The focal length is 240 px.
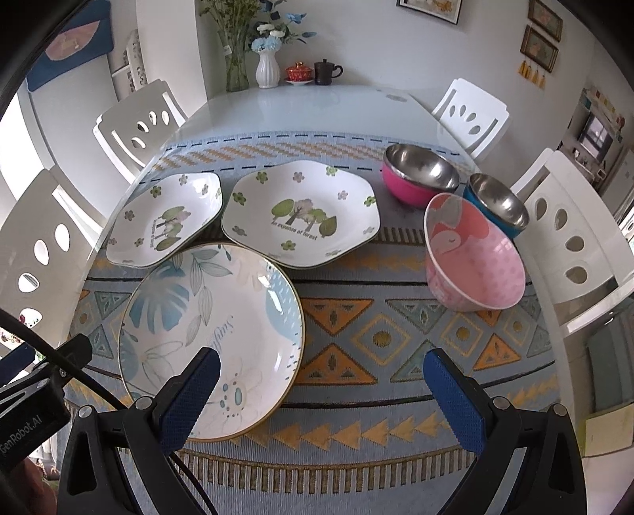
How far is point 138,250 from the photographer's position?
269mm

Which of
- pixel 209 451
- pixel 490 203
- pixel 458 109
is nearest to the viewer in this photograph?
pixel 209 451

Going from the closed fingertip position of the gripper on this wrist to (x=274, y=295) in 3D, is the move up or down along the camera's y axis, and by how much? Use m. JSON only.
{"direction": "up", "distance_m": 0.022}

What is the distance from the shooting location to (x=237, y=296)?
244 mm

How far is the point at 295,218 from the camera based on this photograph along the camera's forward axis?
30.2 centimetres

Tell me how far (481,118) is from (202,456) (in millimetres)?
961

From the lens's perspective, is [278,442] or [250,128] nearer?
[278,442]

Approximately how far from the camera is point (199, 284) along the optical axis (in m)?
0.249

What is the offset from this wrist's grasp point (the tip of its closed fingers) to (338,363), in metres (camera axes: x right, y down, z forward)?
(0.016, 0.041, 0.092)

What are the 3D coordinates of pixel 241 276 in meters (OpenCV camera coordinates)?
(-0.084, -0.005, 0.251)

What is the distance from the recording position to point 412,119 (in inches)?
22.04

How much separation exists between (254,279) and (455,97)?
0.942 metres

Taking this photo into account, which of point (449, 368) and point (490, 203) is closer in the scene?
point (449, 368)

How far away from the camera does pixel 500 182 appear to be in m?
0.301

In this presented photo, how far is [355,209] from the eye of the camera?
306 millimetres

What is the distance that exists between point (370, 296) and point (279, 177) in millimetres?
212

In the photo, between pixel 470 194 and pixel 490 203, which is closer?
pixel 470 194

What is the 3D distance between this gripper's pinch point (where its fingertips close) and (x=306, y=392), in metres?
0.101

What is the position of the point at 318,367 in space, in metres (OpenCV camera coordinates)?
(-0.001, 0.080, 0.219)

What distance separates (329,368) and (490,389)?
18.6cm

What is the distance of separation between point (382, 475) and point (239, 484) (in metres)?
0.130

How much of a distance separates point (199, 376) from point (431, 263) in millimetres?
215

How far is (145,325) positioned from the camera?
214mm

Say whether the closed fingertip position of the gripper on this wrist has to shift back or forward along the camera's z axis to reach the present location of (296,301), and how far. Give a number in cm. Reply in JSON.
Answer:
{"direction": "forward", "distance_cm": 8.7}

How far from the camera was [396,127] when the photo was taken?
0.508 m

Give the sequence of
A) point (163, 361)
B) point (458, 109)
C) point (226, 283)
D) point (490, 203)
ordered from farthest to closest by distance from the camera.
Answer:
point (458, 109)
point (490, 203)
point (226, 283)
point (163, 361)

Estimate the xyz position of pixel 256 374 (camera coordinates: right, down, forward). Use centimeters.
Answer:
(-5.8, 8.4, 20.4)
